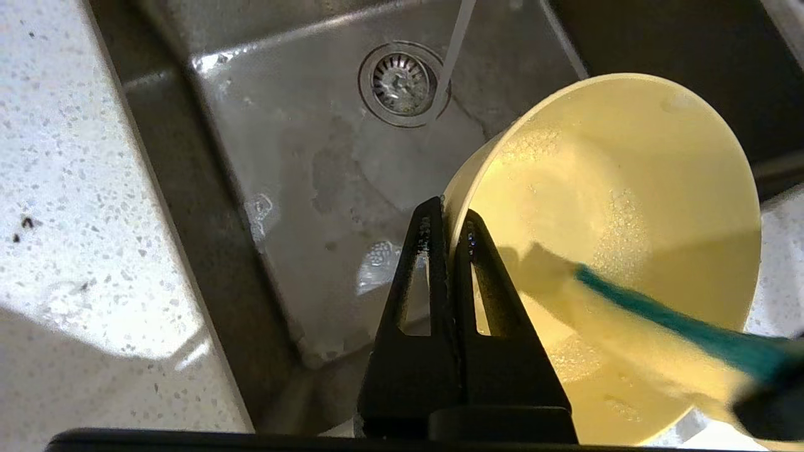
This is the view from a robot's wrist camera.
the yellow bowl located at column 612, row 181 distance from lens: 0.18 meters
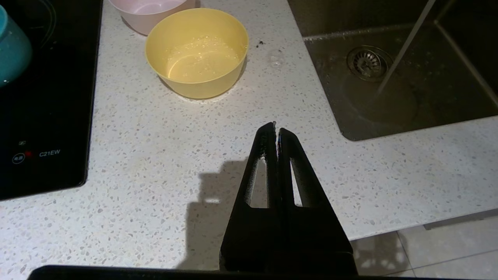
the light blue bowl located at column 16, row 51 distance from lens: 0.30 meters
